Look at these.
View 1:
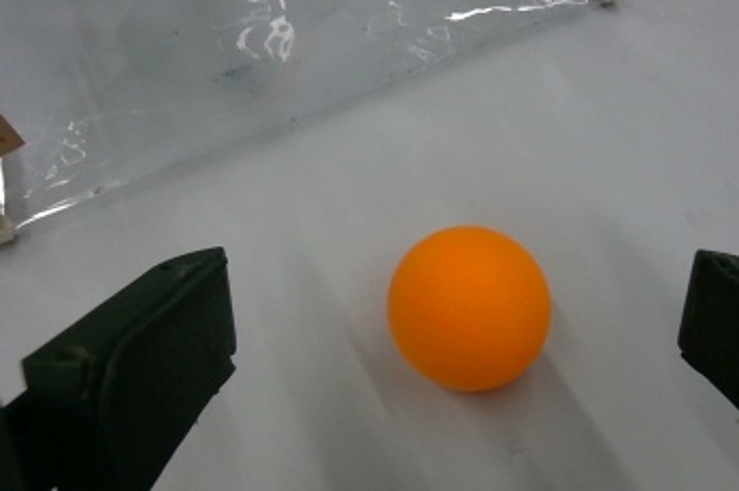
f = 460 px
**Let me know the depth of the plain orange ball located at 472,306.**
9.7 cm, roughly.

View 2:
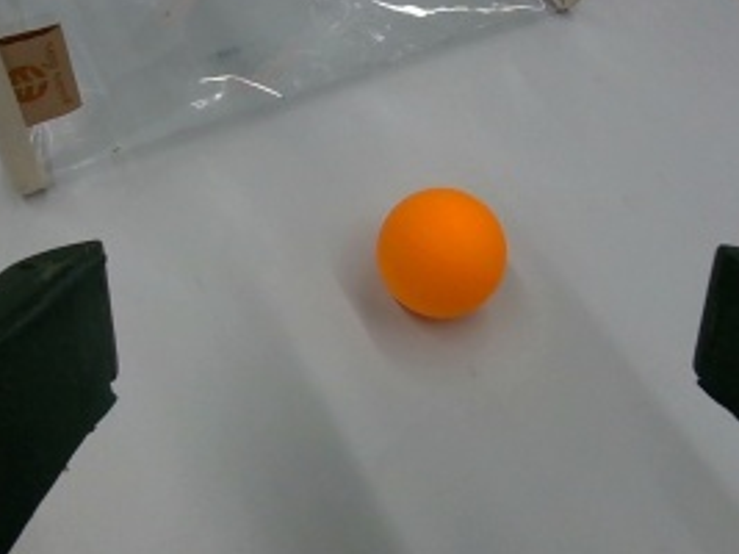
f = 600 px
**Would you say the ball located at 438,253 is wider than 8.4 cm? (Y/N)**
N

